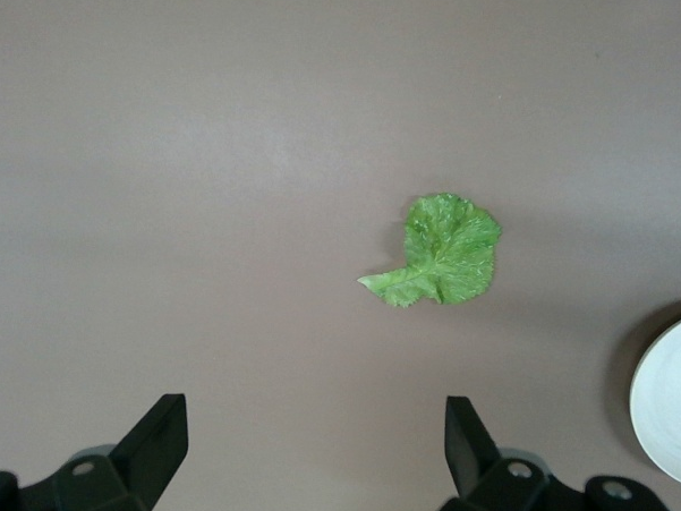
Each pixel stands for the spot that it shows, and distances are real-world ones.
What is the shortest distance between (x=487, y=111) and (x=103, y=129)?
46.7cm

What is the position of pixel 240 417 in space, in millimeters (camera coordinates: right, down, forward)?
(-134, 218, 588)

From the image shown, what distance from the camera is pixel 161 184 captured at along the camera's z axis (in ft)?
1.809

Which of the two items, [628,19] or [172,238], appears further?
[172,238]

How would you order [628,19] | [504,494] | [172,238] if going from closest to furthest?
[504,494], [628,19], [172,238]

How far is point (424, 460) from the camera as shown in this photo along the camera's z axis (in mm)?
563

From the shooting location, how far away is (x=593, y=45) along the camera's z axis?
46.3cm

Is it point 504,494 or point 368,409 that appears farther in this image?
point 368,409

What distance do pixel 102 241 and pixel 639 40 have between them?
2.203ft

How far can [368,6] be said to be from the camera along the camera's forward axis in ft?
1.596

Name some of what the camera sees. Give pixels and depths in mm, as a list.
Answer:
- beige-pink plate [674,414]: 501 mm
- lettuce [443,249]: 509 mm

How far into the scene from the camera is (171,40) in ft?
1.711

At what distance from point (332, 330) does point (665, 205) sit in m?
0.404

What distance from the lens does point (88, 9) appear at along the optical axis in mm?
529

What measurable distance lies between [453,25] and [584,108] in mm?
169

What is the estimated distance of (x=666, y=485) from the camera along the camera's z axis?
1.723 ft

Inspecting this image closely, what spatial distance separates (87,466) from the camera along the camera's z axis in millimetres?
105

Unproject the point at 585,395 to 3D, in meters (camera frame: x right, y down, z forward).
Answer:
(0.294, 0.169, 0.522)
